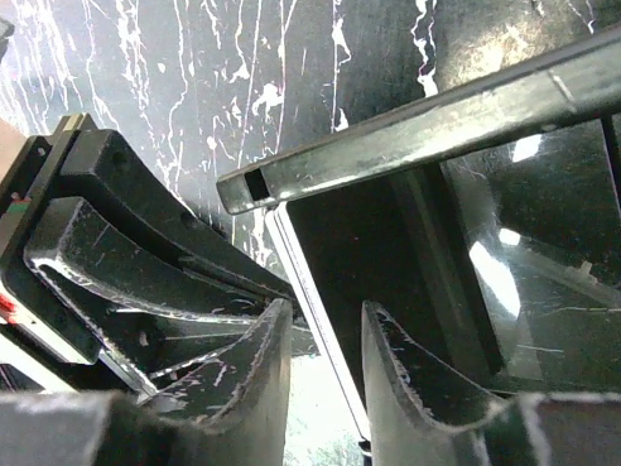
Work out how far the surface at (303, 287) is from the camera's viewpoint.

138 mm

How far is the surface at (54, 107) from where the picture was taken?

383 mm

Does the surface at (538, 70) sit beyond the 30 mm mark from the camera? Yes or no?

Yes

